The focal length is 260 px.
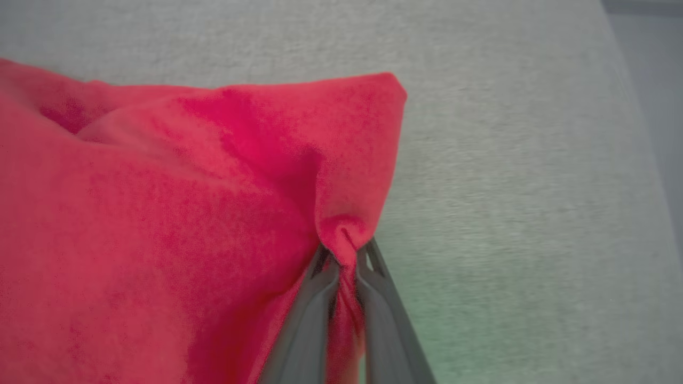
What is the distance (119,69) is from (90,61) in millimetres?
19

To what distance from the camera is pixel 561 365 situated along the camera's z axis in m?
0.11

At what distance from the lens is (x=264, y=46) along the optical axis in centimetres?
13.8

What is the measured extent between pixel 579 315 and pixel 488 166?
0.256ft

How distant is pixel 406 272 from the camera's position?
0.368ft

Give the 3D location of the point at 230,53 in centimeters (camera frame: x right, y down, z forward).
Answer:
(-5.8, -7.2, 13.6)

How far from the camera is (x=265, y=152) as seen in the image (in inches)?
4.23

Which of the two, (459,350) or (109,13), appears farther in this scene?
(109,13)

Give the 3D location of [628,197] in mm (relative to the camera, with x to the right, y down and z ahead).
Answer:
(146, 3, 125)

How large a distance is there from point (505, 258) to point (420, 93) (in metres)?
0.09

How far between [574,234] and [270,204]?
0.462ft

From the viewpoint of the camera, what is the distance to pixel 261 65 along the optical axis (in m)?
0.13

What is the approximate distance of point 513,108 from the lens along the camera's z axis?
5.18 inches

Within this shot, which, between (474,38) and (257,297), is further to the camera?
(474,38)

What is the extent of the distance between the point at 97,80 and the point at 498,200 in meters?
0.21

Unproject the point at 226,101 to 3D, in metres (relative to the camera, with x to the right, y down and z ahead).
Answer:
(-0.048, -0.037, 0.110)

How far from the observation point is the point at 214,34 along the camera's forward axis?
140 millimetres

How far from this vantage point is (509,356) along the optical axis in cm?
10.8

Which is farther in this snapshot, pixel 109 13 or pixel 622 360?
pixel 109 13

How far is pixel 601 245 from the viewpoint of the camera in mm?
119

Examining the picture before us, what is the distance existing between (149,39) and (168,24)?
1.4 centimetres
